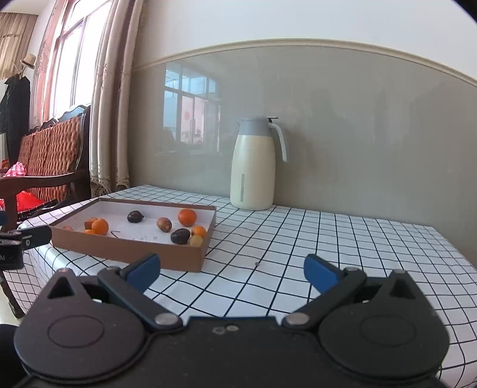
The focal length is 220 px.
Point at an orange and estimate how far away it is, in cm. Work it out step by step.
Pixel: (186, 216)
Edge pixels: (179, 211), (194, 222)
Apparent size = sqrt((194 - 179)^2 + (222 - 211)^2) = 19 px
Real size: about 4.3 cm
Depth = focal length * real size / apparent size = 220 * 4.3 / 19 = 49.8 cm
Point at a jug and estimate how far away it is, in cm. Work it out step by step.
Pixel: (252, 181)
Edge pixels: (256, 210), (262, 116)
Apparent size = sqrt((262 - 256)^2 + (210 - 116)^2) = 94 px
Real size: about 27.0 cm
Depth = focal length * real size / apparent size = 220 * 27.0 / 94 = 63.2 cm
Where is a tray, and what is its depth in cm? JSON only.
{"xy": [130, 241], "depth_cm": 32.8}
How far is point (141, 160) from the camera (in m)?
0.93
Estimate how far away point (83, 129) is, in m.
0.87
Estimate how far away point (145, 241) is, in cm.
42.5
